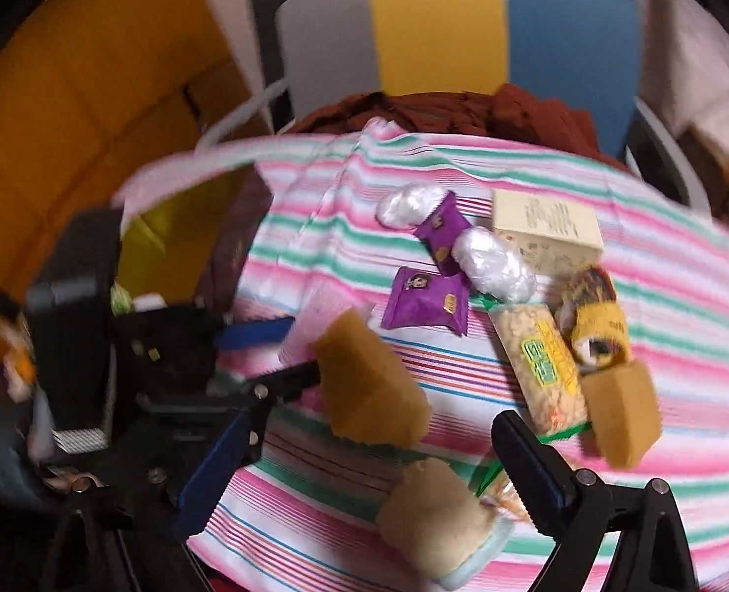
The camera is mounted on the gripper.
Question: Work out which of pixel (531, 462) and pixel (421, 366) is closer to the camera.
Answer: Pixel (531, 462).

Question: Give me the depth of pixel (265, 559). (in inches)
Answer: 5.9 in.

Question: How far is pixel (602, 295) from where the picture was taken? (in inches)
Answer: 6.4 in.

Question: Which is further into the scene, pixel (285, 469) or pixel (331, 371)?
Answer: Pixel (285, 469).

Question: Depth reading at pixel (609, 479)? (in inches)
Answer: 5.1 in.

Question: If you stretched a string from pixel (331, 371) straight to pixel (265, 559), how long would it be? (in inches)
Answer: 6.4 in.

